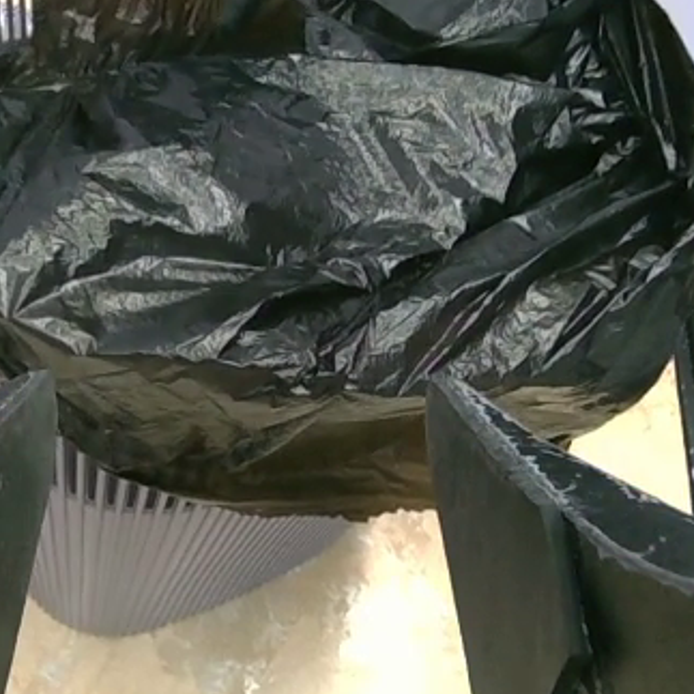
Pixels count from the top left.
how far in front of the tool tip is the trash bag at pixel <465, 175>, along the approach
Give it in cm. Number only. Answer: 7.5
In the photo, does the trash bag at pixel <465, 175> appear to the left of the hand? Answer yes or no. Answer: no
